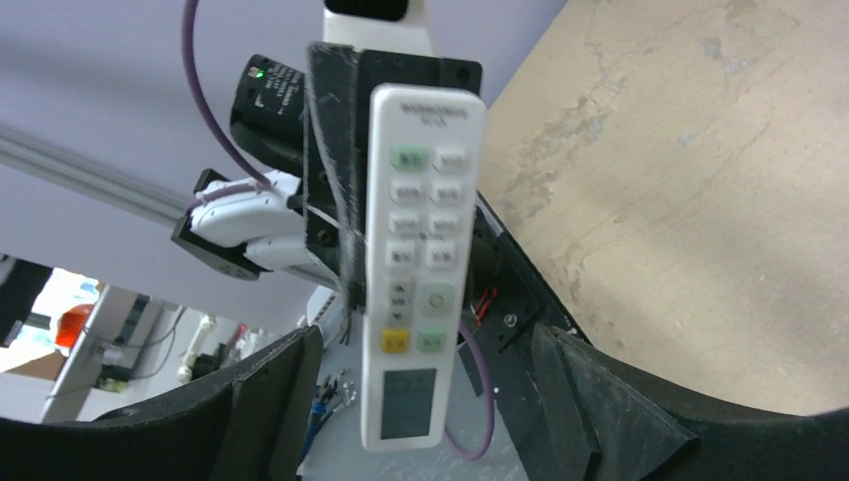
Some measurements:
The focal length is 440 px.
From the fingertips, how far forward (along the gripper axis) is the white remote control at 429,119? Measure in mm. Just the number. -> 37
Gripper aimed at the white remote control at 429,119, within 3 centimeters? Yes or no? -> No.
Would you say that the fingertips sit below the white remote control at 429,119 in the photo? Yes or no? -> Yes.
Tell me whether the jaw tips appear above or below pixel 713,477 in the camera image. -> Above.
